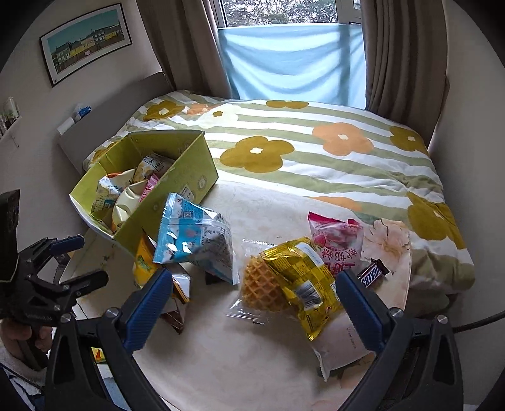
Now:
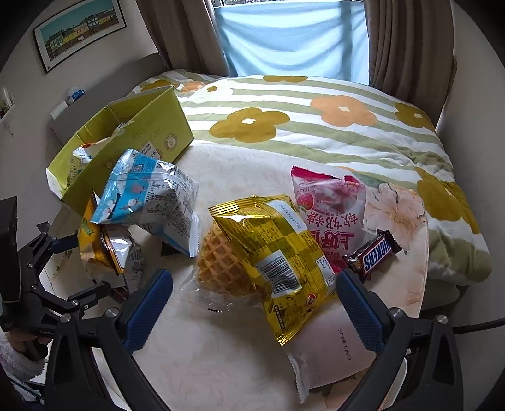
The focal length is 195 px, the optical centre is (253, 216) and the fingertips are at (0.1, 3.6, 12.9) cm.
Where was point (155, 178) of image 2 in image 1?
[205, 224]
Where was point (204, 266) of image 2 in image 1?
[249, 291]
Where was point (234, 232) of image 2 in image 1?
[279, 270]
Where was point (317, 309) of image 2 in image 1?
[331, 316]
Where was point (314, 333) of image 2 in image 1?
[331, 332]
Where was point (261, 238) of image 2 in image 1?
[297, 273]
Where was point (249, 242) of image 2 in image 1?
[290, 276]
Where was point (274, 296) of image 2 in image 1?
[305, 309]
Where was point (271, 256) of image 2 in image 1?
[303, 284]
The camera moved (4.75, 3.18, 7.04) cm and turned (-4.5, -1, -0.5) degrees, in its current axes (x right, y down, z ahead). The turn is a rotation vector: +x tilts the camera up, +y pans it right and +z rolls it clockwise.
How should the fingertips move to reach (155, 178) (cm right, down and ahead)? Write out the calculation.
In image 1: (205, 224)
Lens distortion: too large to triangulate
Depth ≈ 19.0 cm
Right of the camera ≈ -10.7 cm
Down from the camera ≈ -4.1 cm
From the fingertips = (right, down, depth) − fingertips = (-10.7, -4.1, 19.0) − (0.1, 3.6, 12.9) = (-10.8, -7.7, 6.1) cm
Between the fingers? no
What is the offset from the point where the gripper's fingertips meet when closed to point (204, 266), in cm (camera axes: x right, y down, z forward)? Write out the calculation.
In image 1: (249, 291)
Lens distortion: small
With the camera's turn undone = (249, 291) rotated by (4.5, 1, 0.5) degrees = (252, 274)
Disparity in x = 252 − 204 = 48 px
Pixels from centre = 252 − 253 = -1 px
Depth = (focal length × move right − pixels from centre × move ahead) ÷ disparity = (195 × 4.75 − (-1) × 7.04) ÷ 48 = (926.25 − (-7.04)) ÷ 48 = 933.29 ÷ 48 = 19.4 cm
Right of the camera ≈ -5.1 cm
Down from the camera ≈ 5.2 cm
From the fingertips = (right, down, depth) − fingertips = (-5.1, 5.2, 19.4) − (0.1, 3.6, 12.9) = (-5.2, 1.6, 6.5) cm
Between the fingers? no
